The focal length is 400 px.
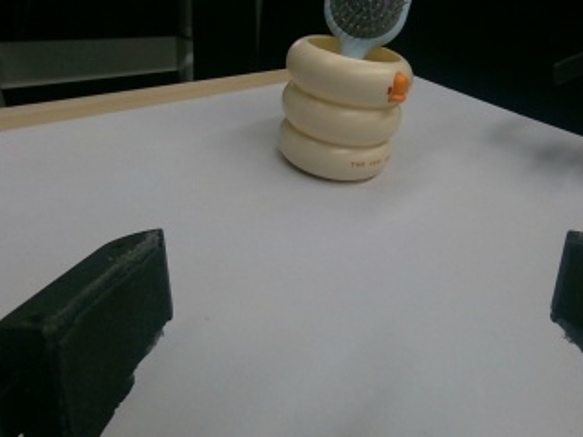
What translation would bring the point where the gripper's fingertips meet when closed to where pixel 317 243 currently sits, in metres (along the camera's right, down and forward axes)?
(-0.001, 0.009, 0.152)

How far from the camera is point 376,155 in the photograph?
0.32 meters

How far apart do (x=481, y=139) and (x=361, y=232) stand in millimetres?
295

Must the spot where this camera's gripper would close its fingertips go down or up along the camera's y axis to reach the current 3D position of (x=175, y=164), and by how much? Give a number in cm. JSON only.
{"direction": "up", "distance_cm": 5.0}

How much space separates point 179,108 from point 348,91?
20.3 centimetres

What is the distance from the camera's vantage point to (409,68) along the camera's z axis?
1.000ft

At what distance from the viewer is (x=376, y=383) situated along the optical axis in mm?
183

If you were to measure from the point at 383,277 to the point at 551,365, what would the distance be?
103mm

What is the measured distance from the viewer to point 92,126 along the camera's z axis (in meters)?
0.35

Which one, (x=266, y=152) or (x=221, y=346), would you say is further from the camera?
(x=266, y=152)

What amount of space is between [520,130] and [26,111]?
1.951 ft

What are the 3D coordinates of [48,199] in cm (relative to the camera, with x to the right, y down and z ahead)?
(-15.4, -1.2, 26.5)

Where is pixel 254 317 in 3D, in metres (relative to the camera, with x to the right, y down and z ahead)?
(-0.019, 0.051, 0.206)

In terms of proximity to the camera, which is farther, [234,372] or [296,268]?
[296,268]

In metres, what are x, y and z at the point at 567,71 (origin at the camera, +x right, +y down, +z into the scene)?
(0.320, -0.170, 0.429)

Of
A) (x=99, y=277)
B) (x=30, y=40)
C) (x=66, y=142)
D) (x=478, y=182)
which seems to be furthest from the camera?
(x=30, y=40)

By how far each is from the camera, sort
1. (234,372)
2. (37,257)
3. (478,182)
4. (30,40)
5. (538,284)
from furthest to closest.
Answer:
(30,40) > (478,182) > (538,284) > (37,257) > (234,372)

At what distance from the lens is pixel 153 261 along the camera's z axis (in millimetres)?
79

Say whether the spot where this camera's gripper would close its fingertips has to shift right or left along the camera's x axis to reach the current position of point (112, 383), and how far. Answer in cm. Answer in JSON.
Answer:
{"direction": "left", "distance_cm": 4.9}

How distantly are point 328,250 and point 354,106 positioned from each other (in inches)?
4.45

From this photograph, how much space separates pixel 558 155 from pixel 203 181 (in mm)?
437

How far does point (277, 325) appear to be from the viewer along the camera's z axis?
20.4 cm

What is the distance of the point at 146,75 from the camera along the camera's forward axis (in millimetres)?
1959

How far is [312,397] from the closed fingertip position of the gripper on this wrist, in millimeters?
95

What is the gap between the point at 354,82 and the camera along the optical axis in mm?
282

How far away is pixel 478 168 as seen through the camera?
40.6 cm

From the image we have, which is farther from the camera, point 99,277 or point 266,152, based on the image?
point 266,152
